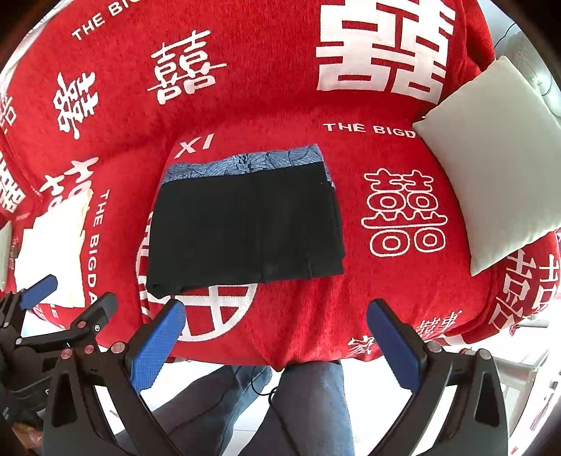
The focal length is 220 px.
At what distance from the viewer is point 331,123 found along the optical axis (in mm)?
410

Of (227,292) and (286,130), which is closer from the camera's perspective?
(227,292)

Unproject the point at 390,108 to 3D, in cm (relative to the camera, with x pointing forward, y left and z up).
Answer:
(38.8, -27.7, 32.1)

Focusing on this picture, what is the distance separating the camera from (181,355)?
372mm

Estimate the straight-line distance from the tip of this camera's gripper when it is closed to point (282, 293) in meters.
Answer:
0.21

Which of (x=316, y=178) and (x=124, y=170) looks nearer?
(x=316, y=178)

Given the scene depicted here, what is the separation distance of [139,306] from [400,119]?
2.423 feet

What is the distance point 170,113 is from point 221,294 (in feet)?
1.34

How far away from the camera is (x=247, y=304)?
332 millimetres

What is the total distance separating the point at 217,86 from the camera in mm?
341

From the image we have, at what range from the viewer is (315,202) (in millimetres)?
283

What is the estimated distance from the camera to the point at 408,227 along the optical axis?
32.6 centimetres

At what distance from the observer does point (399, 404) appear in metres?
0.69

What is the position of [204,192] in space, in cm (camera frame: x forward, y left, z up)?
(30.2, 10.6, 7.4)

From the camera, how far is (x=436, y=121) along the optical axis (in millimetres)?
319

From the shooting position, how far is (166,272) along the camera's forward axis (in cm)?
27.4

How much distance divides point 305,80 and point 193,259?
396 mm

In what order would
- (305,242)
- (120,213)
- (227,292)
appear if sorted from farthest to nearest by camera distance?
(120,213) > (227,292) > (305,242)

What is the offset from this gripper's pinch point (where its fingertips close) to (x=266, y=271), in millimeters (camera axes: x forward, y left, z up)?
(139, 12, -1)

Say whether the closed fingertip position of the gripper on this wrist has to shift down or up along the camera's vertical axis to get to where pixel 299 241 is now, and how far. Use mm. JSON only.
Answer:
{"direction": "up", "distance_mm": 37}

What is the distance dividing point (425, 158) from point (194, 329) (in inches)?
23.25

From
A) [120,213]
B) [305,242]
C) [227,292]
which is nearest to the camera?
[305,242]

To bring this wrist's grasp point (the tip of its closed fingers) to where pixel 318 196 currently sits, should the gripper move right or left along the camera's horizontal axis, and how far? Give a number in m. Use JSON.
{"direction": "right", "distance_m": 0.058}

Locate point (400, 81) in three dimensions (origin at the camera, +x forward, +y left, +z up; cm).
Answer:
(31.2, -27.9, 35.7)

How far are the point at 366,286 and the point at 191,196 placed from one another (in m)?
0.31

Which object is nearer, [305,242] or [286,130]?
[305,242]

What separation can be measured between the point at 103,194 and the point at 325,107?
0.60 metres
